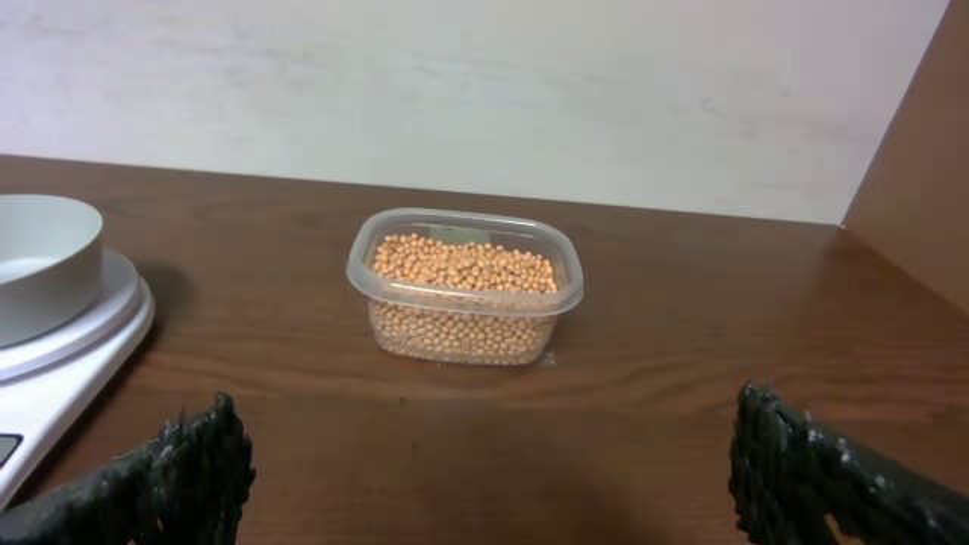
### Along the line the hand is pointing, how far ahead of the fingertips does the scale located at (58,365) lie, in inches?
6.2

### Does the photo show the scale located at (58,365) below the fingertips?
no

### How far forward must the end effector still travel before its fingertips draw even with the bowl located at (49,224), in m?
0.227

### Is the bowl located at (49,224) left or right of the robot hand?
left

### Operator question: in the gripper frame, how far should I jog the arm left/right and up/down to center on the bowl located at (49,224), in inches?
left by 11.1 / down by 1.3

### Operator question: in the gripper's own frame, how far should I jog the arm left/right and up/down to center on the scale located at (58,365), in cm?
left by 24.3 / down by 9.5

